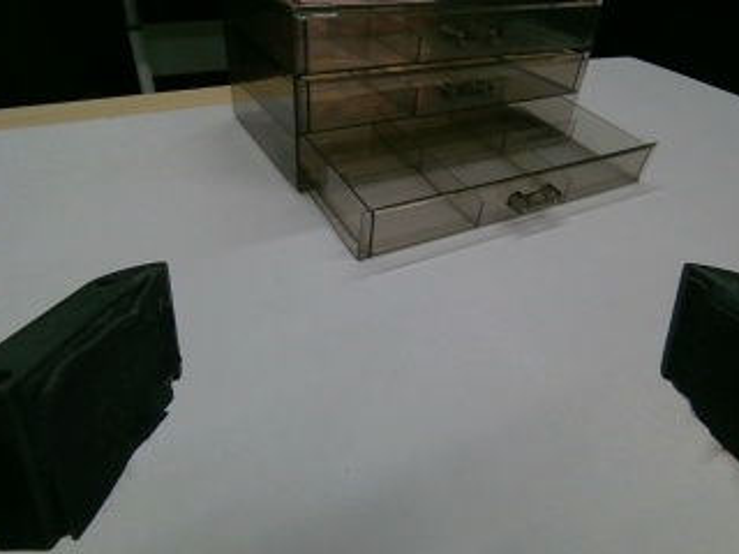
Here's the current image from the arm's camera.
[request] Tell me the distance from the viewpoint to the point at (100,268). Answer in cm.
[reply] 24.2cm
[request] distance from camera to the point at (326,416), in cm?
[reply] 18.7cm
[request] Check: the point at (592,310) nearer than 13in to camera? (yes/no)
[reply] yes
